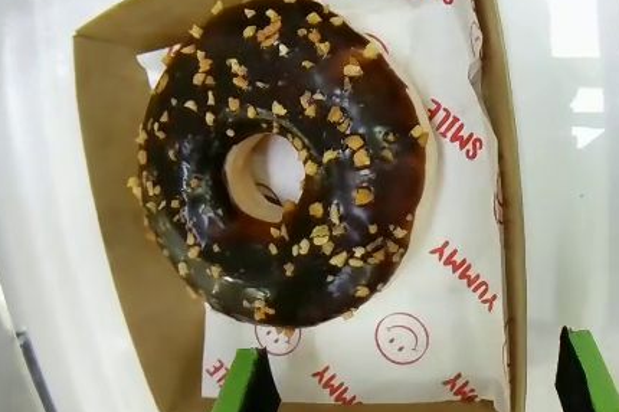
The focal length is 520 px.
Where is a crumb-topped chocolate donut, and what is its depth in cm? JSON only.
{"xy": [274, 65], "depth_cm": 12.5}
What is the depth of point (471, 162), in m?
0.15
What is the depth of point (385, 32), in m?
0.14
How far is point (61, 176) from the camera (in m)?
0.21
